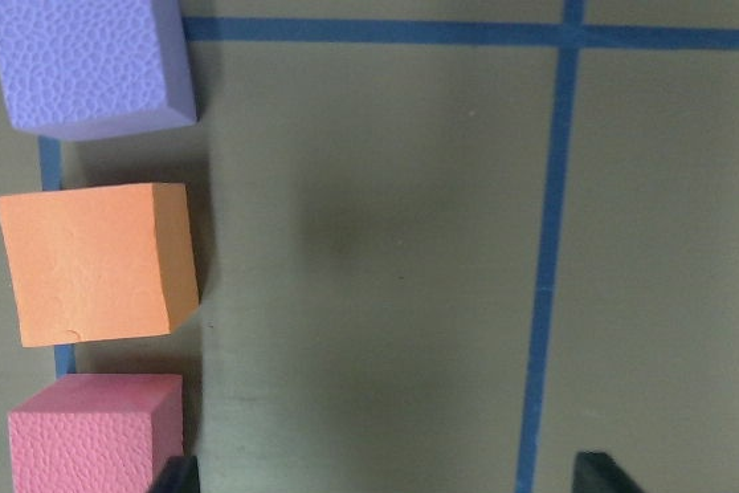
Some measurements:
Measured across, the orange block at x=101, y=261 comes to 0.08 m.
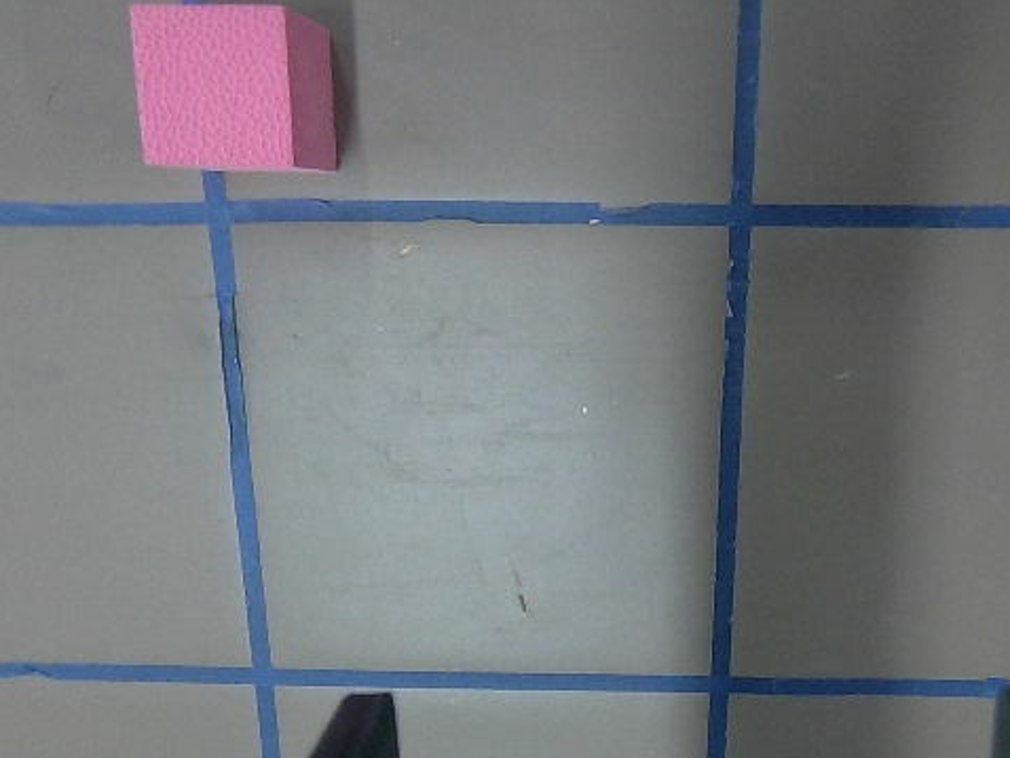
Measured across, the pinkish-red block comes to 0.08 m.
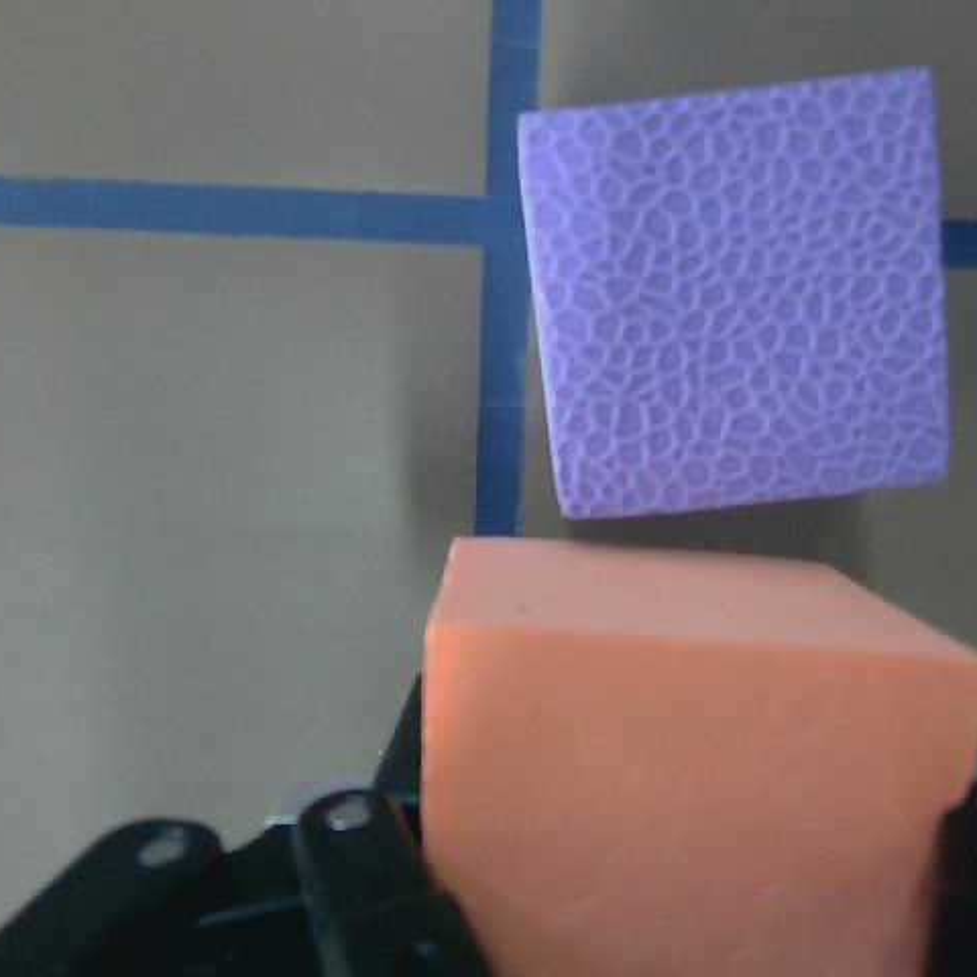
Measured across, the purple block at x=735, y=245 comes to 0.06 m.
